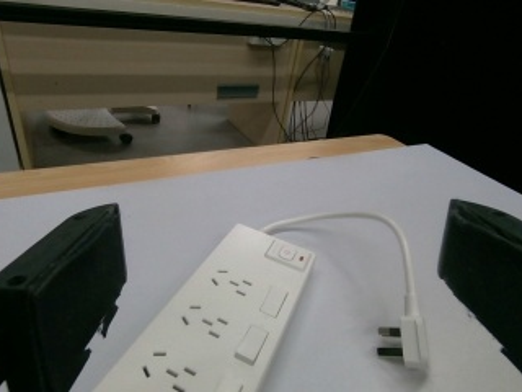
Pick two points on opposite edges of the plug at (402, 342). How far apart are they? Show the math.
True size: about 2.8 cm
Opposite edges: (402, 317), (402, 358)
Apparent size = 358 - 317 = 41 px
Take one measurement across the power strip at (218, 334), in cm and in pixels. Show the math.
True size: about 8.8 cm
Opposite edges: (173, 296), (265, 374)
Apparent size = sqrt((265 - 173)^2 + (374 - 296)^2) = 121 px
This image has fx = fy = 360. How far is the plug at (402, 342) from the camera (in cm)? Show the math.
Distance from the camera = focal length * true size / apparent size = 360 * 2.8 / 41 = 24.6 cm
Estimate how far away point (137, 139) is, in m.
1.89
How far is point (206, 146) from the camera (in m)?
1.94
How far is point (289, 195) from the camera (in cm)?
46.3
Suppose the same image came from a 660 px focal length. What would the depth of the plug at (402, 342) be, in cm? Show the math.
Distance from the camera = focal length * true size / apparent size = 660 * 2.8 / 41 = 45.1 cm
